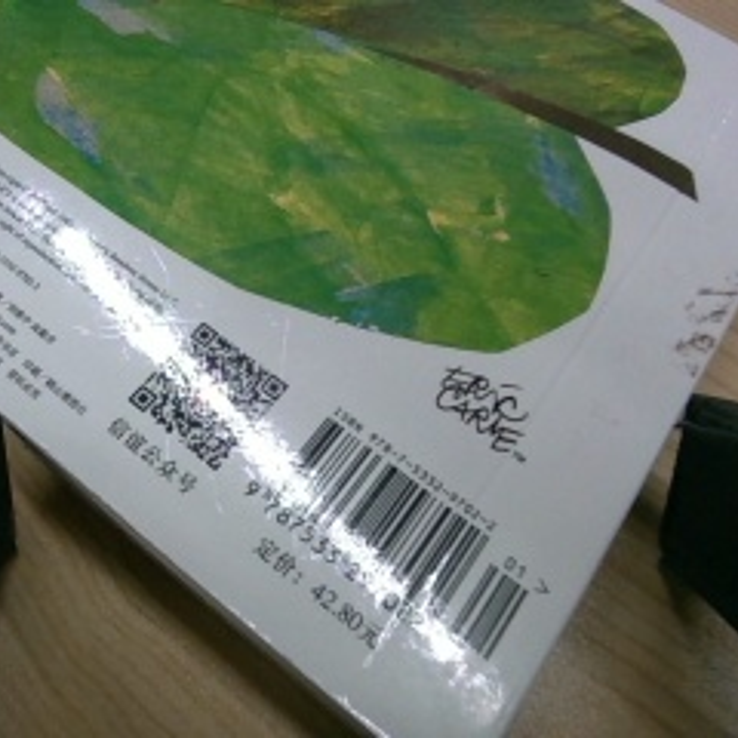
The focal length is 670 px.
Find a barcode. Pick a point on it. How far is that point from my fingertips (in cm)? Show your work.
Where the fingertips would meet: at (327, 408), depth ≈ 11.2 cm
Barcode: at (428, 545), depth ≈ 7.2 cm
Forward = object depth − fingertip depth = 7.2 − 11.2 = -4.0 cm
Right of the fingertips ≈ 0.8 cm
Down from the fingertips ≈ 1.2 cm
Straight-line distance = √(forward² + right² + down²) = √((-4.0)² + 0.8² + 1.2²) = 4.3 cm
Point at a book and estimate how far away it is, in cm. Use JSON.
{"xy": [324, 253], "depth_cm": 8.7}
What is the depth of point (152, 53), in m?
0.10
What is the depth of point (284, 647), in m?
0.07
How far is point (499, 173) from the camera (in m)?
0.09
